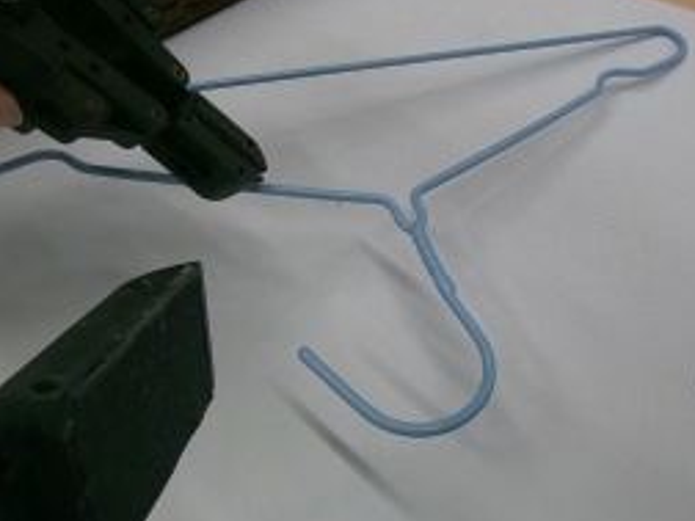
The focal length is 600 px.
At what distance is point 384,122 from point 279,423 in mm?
172

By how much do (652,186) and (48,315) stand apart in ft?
0.886

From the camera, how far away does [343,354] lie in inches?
9.05

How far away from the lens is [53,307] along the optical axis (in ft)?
0.888

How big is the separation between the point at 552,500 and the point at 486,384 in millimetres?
45

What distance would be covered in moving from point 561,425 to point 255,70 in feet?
0.908

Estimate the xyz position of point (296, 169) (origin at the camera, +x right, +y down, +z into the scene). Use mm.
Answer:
(-25, -46, 305)

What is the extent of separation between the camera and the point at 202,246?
280 mm

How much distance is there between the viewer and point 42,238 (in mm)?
301

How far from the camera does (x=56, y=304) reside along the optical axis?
0.892 ft

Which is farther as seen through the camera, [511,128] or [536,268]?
[511,128]

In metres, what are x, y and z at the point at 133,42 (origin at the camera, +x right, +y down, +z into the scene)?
(-0.072, -0.074, 0.209)

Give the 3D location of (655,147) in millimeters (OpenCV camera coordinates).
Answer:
(147, -54, 273)

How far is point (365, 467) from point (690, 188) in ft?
0.609

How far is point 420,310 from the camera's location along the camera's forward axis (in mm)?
237

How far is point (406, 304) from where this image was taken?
24.0 cm

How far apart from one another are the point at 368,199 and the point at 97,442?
220 millimetres

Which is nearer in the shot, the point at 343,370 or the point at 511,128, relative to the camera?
the point at 343,370

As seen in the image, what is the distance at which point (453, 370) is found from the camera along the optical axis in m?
0.217

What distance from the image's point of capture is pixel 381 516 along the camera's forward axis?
0.189 m

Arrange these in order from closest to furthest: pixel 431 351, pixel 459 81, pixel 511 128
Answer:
pixel 431 351 → pixel 511 128 → pixel 459 81

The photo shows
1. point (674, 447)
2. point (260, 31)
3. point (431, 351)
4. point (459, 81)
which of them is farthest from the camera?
point (260, 31)

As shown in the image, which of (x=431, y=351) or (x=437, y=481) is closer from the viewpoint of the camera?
(x=437, y=481)
